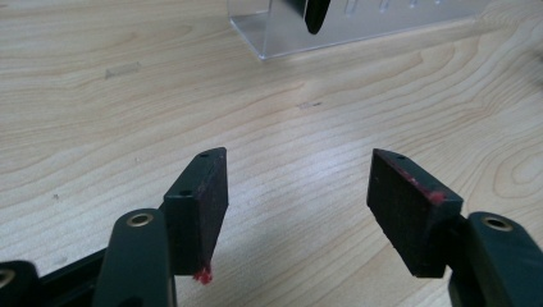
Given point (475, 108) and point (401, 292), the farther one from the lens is point (475, 108).
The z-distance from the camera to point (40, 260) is 111 mm.
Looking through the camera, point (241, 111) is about 176 mm away.
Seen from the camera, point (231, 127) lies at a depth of 167 mm.
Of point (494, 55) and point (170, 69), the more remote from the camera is point (494, 55).
